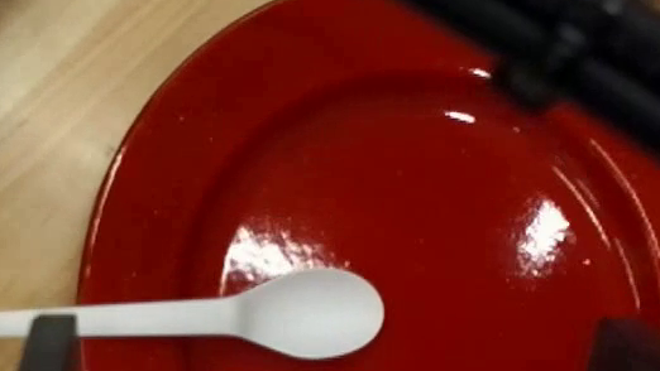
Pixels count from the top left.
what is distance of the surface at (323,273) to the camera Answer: 13.7 in.
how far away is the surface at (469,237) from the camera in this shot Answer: 14.7 in.
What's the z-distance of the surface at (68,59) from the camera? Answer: 13.7 in.
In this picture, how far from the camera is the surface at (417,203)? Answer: 14.5 in.
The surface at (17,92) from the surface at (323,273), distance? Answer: 5.3 in.
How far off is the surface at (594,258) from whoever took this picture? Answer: 15.3 in.
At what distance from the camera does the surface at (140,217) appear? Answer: 12.6 in.
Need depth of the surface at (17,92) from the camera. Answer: 13.4 in.
